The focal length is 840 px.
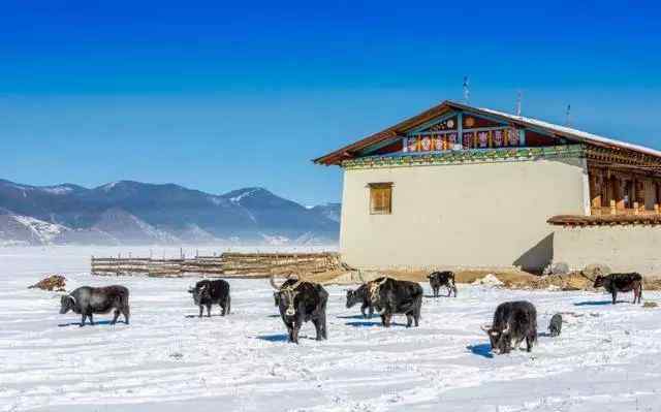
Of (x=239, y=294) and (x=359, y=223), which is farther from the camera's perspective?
(x=359, y=223)

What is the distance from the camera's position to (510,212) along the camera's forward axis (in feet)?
114

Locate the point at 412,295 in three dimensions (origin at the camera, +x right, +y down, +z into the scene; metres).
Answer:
(1.76, 1.93, 18.08)

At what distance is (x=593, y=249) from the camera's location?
31188mm

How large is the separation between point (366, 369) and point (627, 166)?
87.8 ft

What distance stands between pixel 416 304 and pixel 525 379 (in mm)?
6536

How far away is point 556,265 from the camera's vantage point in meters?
31.5

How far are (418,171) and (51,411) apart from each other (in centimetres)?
2831

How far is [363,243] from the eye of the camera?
38.3 meters

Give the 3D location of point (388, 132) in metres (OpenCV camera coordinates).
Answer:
(2.57, -3.23, 37.09)

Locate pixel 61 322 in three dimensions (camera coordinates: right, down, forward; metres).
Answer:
(-6.44, 2.79, 20.19)

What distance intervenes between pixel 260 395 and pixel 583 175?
25.0 m

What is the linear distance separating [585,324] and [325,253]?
23106mm

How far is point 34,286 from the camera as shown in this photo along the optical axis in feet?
106

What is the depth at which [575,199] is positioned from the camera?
109 feet

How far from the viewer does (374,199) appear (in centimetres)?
3809

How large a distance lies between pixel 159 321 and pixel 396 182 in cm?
1916

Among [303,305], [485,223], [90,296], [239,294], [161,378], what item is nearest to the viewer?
[161,378]

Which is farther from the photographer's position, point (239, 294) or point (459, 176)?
point (459, 176)

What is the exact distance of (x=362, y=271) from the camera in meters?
36.7

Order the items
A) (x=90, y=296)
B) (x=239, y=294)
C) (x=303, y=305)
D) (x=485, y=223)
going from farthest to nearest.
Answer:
(x=485, y=223) > (x=239, y=294) > (x=90, y=296) > (x=303, y=305)

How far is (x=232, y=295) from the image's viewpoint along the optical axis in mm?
28812

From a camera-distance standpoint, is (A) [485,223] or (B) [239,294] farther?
(A) [485,223]
